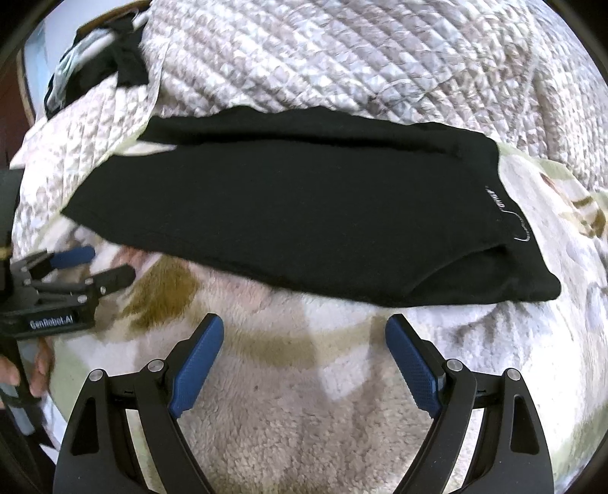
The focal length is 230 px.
Which of the point at 280,445 and the point at 141,290 is the camera farther from? the point at 141,290
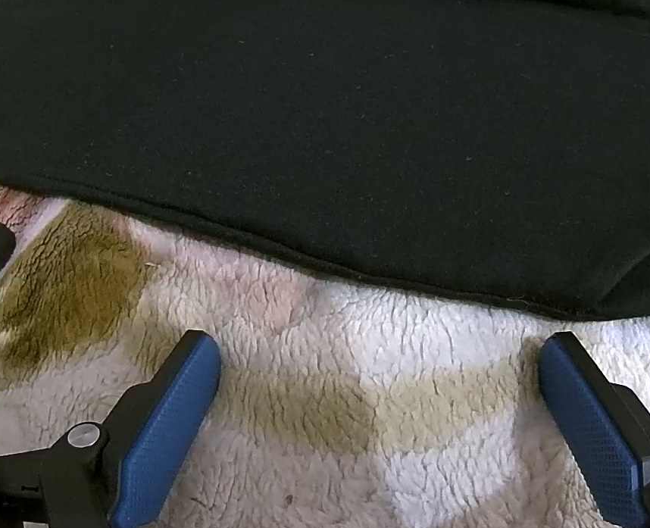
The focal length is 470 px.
Which of the point at 150,236 and the point at 594,452 is the camera farther from? the point at 150,236
